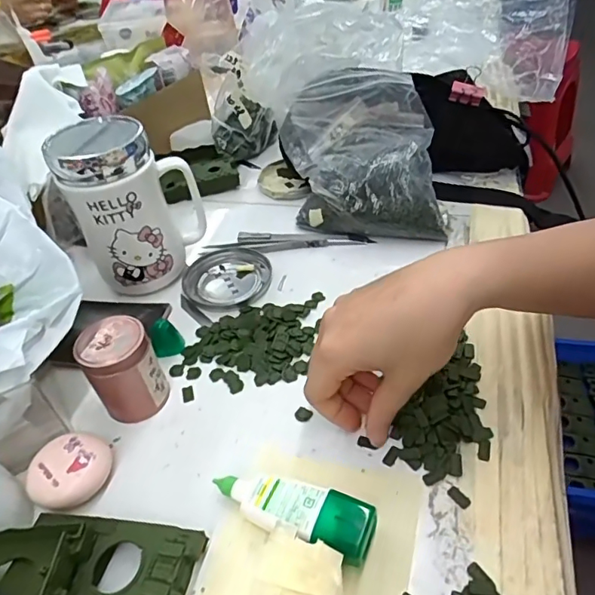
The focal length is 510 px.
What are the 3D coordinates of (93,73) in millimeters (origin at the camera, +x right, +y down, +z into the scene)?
(-231, -257, 596)

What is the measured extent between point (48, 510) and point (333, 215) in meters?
0.324

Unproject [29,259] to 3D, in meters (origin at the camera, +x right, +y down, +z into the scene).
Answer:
(-0.188, -0.027, 0.375)

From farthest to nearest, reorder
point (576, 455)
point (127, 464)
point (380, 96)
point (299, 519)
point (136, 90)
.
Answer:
1. point (576, 455)
2. point (136, 90)
3. point (380, 96)
4. point (127, 464)
5. point (299, 519)

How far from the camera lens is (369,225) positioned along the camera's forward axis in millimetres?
480

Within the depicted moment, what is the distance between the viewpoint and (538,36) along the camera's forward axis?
0.615 metres

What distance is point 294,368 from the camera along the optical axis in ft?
1.283

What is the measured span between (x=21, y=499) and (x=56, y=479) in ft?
0.079

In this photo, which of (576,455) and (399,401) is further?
(576,455)

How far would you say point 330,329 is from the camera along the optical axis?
11.98 inches

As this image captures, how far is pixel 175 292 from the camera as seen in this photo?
461 millimetres

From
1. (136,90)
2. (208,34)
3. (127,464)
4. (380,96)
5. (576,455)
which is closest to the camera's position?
(127,464)

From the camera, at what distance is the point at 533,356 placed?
0.362 m

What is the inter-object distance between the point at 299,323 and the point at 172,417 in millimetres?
122

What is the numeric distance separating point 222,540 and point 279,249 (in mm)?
272

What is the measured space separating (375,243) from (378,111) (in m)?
0.141

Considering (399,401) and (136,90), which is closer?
(399,401)

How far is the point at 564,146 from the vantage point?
188.4 centimetres

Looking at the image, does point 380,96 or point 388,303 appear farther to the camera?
point 380,96

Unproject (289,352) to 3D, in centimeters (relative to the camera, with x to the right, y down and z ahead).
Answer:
(-0.5, 4.3, 39.9)

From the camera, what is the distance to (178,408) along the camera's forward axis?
379 mm

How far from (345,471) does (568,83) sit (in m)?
1.829

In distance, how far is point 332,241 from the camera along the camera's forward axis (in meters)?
0.497
